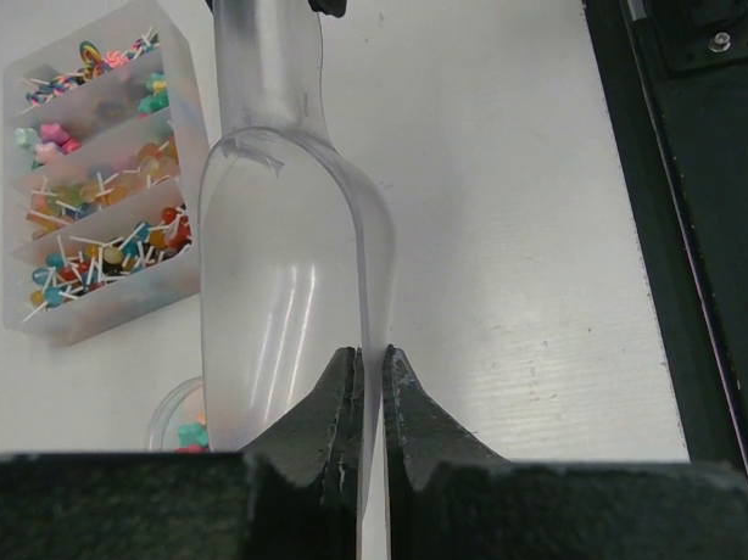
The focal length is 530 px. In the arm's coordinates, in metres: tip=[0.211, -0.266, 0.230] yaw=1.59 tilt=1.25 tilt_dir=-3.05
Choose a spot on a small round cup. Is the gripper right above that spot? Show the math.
Small round cup: pixel (182, 408)
Spot straight below the gripper: (451, 441)
Error right in the image ≈ -0.200 m
Error up in the image ≈ 0.029 m
Image right, in the arm's axes = (cos(yaw), sin(yaw)) = (cos(1.59), sin(1.59)) = (-0.019, 1.000)
Image up, in the arm's axes = (-sin(yaw), cos(yaw)) = (-1.000, -0.019)
Move = error right × image right + error up × image up = -0.200 × (-0.019, 1.000) + 0.029 × (-1.000, -0.019) = (-0.025, -0.201) m
Target = tip + move = (0.211, -0.266) + (-0.025, -0.201) = (0.186, -0.467) m
Length of the move = √((-0.025)² + (-0.201)²) = 0.203 m
Lined up (within 0.02 m)? 0.203 ≥ 0.02, so no
